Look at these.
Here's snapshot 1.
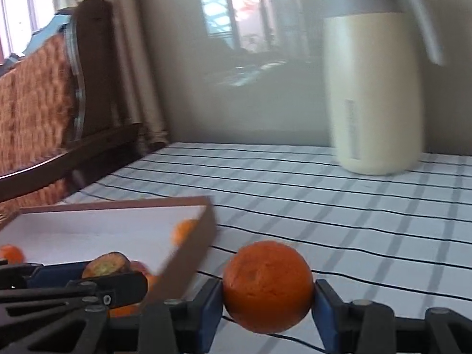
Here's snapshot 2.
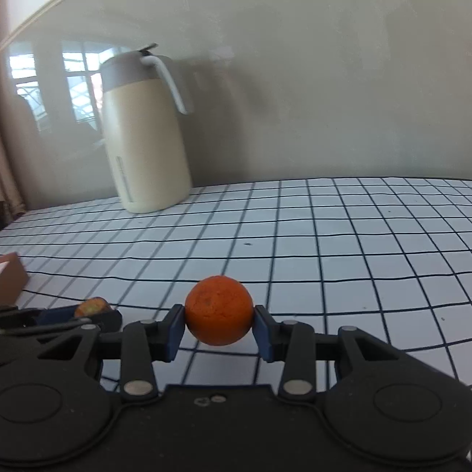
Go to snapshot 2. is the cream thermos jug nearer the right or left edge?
left

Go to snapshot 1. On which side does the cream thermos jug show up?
right

